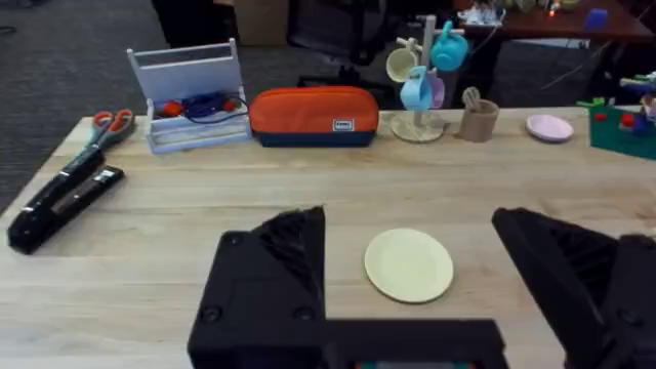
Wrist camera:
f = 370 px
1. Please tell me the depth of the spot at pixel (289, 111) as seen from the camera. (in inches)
26.0 in
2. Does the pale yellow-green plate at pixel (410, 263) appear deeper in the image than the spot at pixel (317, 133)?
no
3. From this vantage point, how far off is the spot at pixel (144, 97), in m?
2.577 m
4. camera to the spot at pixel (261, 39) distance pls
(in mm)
3128 mm
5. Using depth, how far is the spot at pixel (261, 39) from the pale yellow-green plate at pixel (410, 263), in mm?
3026 mm
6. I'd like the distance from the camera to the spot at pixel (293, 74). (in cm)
278.2 cm
